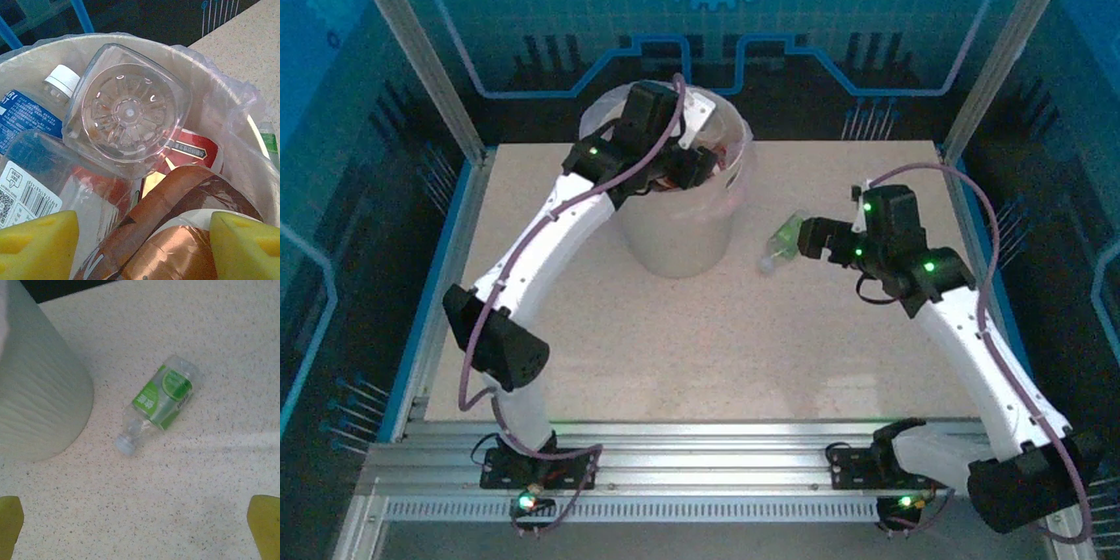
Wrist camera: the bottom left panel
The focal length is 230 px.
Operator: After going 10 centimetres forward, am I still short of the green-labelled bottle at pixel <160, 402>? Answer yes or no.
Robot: Yes.
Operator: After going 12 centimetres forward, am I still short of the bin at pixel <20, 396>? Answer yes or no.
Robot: Yes.
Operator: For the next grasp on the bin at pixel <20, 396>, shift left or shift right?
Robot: Left.
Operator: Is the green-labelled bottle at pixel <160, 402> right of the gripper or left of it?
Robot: Right.
